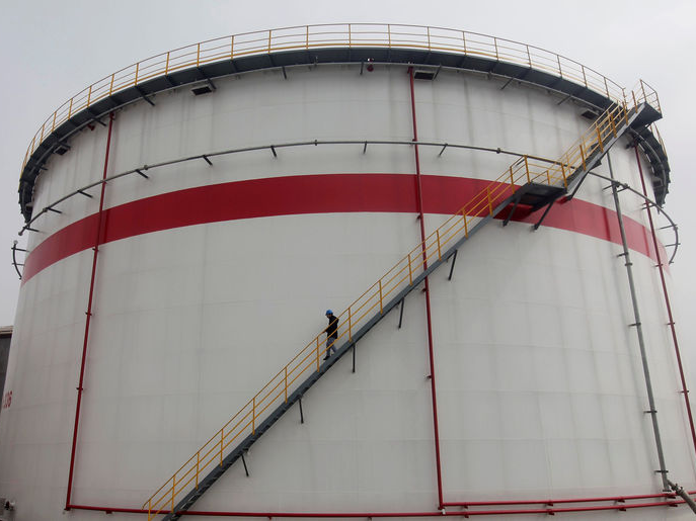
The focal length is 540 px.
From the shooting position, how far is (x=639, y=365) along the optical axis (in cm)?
1355

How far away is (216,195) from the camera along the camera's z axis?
13624mm

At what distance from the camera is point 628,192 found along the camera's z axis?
16.2 metres

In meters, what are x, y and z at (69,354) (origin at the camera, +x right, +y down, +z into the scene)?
(-7.37, 2.49, 14.33)

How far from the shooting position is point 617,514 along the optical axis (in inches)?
457

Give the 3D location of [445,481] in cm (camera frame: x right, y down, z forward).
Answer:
(202, 458, 1107)

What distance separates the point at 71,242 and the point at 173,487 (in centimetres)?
818

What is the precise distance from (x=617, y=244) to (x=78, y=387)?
14725mm

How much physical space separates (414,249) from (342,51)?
19.1 feet

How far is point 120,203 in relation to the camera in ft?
48.8

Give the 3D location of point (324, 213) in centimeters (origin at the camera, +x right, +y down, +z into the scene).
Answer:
(-56, -113, 1296)

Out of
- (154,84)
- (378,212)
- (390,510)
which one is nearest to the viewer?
(390,510)

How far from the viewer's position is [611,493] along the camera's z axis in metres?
11.8

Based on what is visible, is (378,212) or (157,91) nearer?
(378,212)

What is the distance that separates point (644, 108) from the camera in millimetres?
15515

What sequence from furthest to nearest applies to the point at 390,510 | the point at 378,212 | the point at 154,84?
the point at 154,84
the point at 378,212
the point at 390,510

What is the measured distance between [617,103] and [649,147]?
2.73 metres

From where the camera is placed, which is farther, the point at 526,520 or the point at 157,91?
the point at 157,91

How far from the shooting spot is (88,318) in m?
14.1

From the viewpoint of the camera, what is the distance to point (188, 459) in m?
11.7

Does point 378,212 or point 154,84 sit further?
point 154,84

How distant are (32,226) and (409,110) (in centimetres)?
1362

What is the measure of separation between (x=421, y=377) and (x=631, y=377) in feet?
18.7
